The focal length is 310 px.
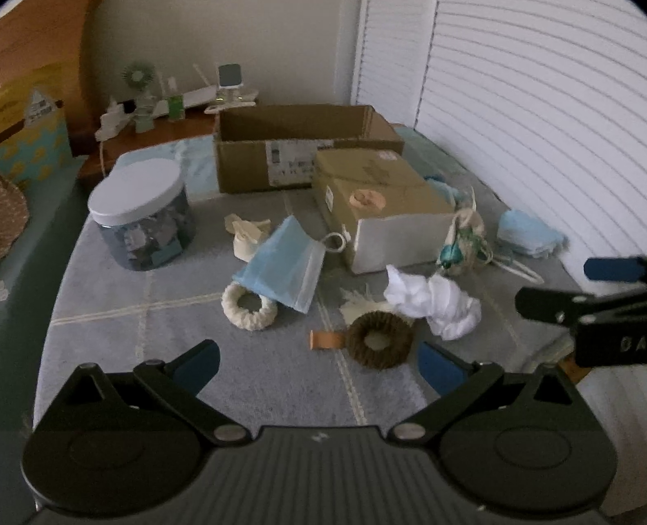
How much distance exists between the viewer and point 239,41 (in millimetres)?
764

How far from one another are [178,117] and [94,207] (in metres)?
0.64

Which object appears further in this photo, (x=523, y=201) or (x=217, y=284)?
(x=523, y=201)

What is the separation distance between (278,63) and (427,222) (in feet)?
3.00

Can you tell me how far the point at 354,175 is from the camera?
26.8cm

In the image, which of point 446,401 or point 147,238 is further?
point 147,238

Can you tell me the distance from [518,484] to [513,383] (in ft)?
0.16

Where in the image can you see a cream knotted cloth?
[246,238]

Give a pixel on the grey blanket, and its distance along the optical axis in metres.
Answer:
[119, 307], 0.221 metres

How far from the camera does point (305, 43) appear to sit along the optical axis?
827 mm

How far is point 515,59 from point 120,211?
0.52 metres

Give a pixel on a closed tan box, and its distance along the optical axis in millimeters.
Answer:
(380, 205), 236 millimeters

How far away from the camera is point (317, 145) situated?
31.9cm

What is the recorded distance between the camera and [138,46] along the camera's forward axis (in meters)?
0.65

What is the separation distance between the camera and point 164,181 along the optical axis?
0.24m

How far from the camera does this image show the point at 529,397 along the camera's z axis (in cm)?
6.3

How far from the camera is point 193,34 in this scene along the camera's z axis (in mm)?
695

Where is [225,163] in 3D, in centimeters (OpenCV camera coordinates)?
(-10.7, -11.0, 31.0)

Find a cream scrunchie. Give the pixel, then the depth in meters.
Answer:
(249, 305), 0.232 meters

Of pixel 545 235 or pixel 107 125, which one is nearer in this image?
pixel 545 235

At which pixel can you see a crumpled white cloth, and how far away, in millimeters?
(435,301), 194 millimeters

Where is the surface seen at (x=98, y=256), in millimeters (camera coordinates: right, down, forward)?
(-241, -8, 262)

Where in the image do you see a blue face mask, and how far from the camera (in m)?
(284, 266), 0.221 m
